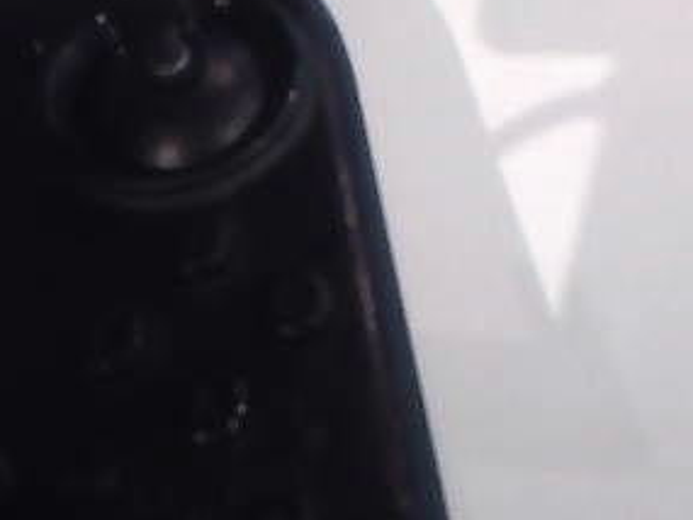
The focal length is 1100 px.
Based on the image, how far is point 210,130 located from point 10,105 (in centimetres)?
2.6

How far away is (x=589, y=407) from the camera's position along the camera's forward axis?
146 mm

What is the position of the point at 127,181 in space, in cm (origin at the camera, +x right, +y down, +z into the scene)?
(-2.4, -0.9, 12.0)

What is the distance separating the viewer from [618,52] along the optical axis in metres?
0.169

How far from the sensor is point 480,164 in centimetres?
16.3

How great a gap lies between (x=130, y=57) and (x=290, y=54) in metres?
0.018

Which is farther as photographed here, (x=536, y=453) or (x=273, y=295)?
(x=536, y=453)

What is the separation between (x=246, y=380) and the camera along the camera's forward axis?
0.357ft

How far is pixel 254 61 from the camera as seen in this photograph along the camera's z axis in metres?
0.126

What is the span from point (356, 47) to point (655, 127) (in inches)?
1.88

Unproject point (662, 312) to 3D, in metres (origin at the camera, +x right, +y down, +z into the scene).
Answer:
(0.043, 0.007, 0.151)

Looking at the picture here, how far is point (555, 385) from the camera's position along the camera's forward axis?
5.83 inches

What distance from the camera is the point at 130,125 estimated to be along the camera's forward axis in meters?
0.123

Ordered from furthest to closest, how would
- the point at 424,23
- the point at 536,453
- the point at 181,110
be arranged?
1. the point at 424,23
2. the point at 536,453
3. the point at 181,110

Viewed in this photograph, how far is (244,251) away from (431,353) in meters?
0.044

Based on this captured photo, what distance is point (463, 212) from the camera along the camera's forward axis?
0.160m

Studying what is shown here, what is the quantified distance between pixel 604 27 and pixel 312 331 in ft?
0.285

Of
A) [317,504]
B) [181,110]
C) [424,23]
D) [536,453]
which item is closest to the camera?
[317,504]

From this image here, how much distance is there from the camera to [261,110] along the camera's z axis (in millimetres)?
122

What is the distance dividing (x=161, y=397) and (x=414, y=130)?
72 millimetres

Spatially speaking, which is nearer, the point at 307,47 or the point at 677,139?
the point at 307,47

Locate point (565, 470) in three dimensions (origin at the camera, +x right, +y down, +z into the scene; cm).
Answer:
(2.8, 2.7, 14.3)
